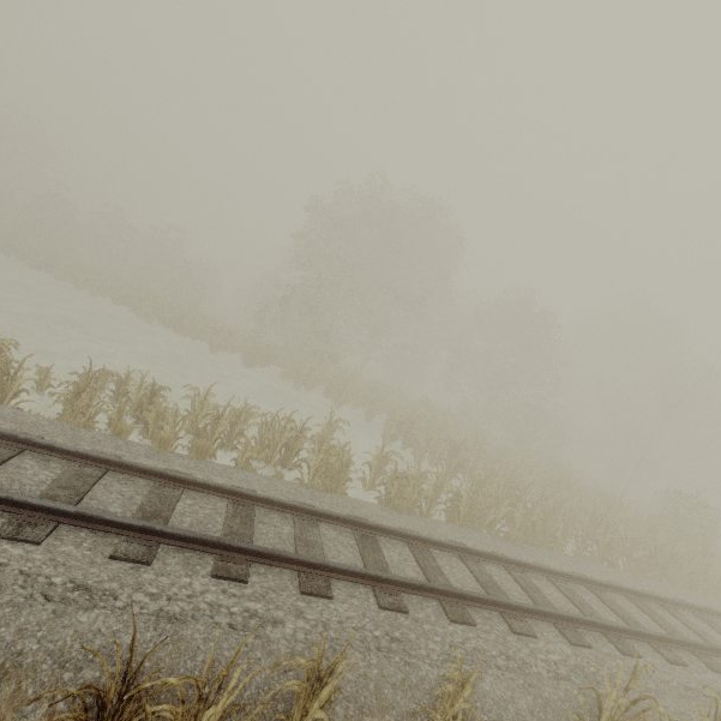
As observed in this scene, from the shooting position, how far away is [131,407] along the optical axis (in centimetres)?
1037

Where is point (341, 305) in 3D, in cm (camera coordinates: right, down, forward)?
(-150, -429, 2998)

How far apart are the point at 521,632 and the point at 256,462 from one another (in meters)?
7.15

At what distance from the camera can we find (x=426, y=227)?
1039 inches

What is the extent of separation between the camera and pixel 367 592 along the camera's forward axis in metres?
5.86

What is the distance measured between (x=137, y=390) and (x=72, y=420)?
270 centimetres

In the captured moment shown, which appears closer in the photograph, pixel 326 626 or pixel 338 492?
pixel 326 626

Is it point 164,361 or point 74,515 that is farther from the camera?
point 164,361

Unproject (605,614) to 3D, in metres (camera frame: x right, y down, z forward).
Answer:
(5.18, 5.39, 8.08)

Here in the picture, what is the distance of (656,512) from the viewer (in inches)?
718

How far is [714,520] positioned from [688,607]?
10.6 m

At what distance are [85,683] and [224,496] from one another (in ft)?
11.2

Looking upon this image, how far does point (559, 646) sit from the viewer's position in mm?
6385

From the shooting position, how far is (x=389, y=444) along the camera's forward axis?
18433mm

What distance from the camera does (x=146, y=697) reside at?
2.71m

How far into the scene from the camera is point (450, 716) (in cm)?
407

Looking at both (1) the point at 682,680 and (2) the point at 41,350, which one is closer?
(1) the point at 682,680

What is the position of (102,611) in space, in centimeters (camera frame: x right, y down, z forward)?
(-278, 270, 412)

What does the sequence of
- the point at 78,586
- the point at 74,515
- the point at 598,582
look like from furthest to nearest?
the point at 598,582 > the point at 74,515 > the point at 78,586

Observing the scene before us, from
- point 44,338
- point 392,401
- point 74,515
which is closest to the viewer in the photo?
point 74,515

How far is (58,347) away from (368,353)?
23.4 m

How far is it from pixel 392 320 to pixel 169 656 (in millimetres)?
25549
